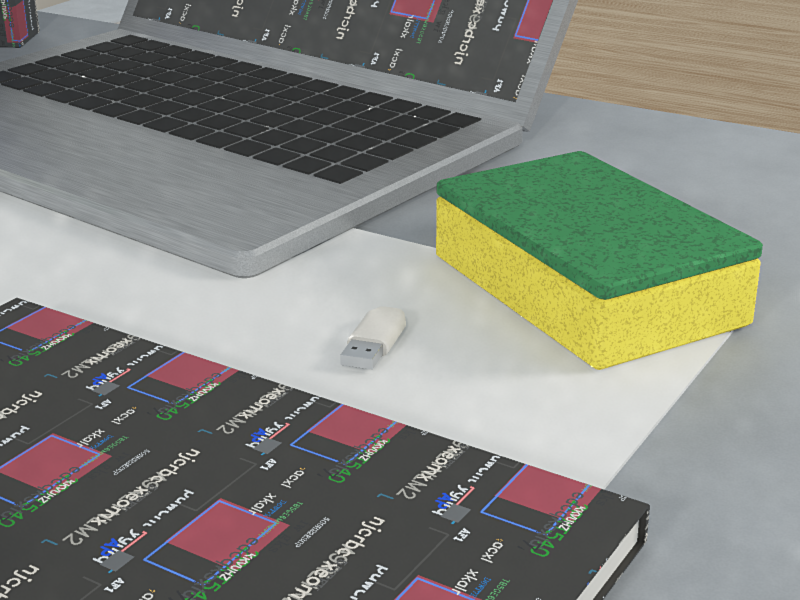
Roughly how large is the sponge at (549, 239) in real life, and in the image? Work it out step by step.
True size ≈ 13.0 cm
Opposite edges: (437, 182), (728, 330)
Size in pixels = √((728 − 437)² + (330 − 182)²) = 326 px
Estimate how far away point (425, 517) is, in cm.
36.8
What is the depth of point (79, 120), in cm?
67.7
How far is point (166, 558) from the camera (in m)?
0.35
